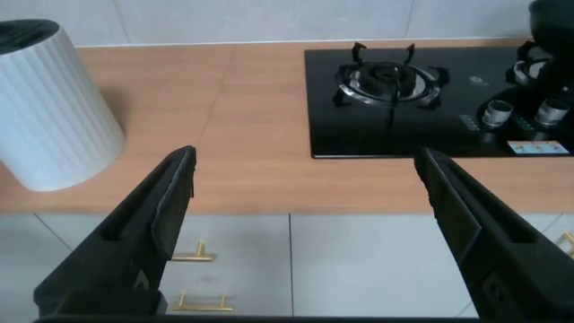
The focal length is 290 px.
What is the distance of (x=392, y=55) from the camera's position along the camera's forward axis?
0.76 m

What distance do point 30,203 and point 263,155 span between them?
1.200 feet

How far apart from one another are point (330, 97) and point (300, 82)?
3.42 inches

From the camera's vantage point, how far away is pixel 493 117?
0.56 metres

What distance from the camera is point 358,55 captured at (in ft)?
2.41

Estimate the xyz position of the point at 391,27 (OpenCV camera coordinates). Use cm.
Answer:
(30.6, -38.8, 85.1)

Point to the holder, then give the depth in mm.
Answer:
(49, 108), 374 mm

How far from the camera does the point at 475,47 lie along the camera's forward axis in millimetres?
784

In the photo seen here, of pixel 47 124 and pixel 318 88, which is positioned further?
pixel 318 88

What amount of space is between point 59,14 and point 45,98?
2.182 feet

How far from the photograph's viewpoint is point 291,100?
617 mm

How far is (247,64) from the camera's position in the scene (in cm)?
74.0

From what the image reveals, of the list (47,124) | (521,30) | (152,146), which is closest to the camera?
(47,124)

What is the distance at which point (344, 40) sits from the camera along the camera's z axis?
85.9cm

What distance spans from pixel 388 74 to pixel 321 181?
33.8 centimetres

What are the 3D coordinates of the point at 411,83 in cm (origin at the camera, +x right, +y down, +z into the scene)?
(27.0, -16.6, 63.4)

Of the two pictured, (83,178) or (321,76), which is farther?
(321,76)

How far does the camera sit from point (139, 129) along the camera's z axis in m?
0.56
